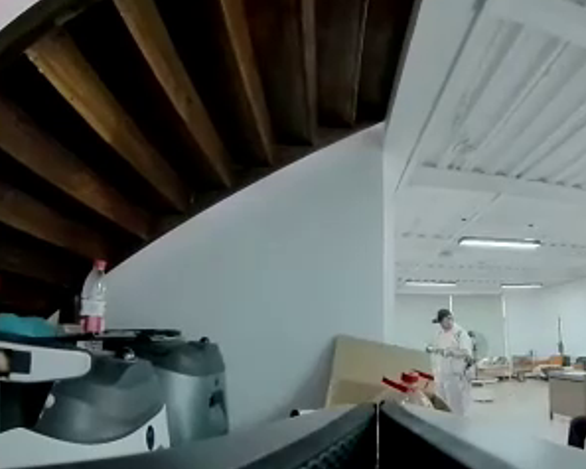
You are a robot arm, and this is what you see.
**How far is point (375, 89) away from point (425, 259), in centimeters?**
303.9 centimeters

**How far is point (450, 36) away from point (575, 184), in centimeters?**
253.4 centimeters

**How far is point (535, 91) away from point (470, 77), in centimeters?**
47.7 centimeters

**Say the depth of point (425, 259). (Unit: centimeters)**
407.2 centimeters

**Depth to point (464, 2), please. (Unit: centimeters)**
90.7 centimeters

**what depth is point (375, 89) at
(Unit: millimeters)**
1721 millimeters

